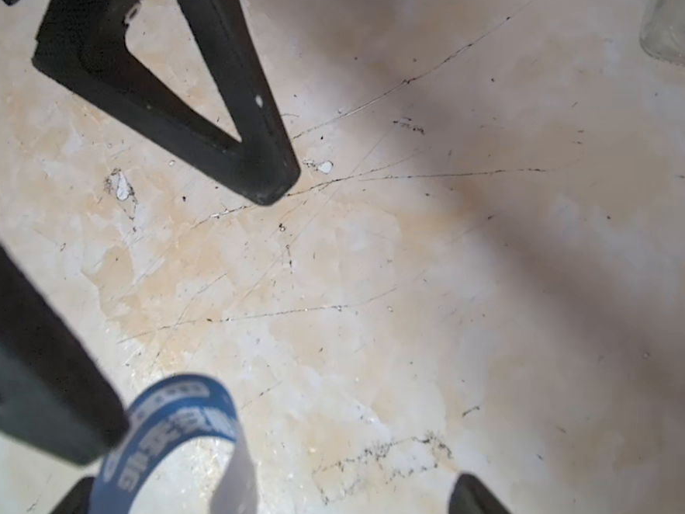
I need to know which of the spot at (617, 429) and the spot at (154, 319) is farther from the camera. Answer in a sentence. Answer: The spot at (154, 319) is more distant.
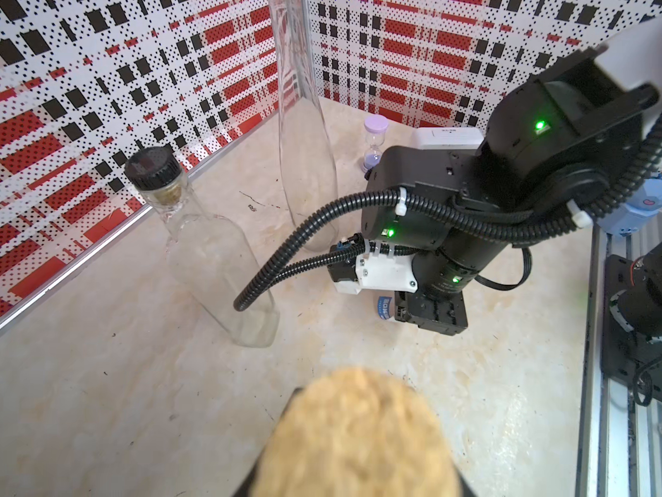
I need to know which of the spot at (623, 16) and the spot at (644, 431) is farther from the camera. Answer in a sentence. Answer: The spot at (623, 16) is more distant.
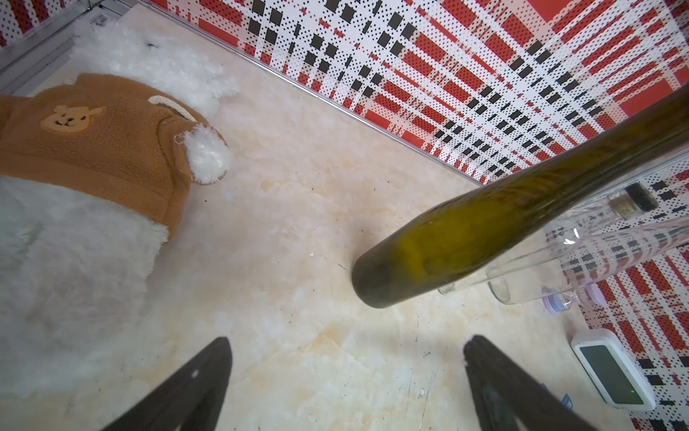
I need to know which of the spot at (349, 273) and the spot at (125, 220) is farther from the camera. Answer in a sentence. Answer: The spot at (349, 273) is more distant.
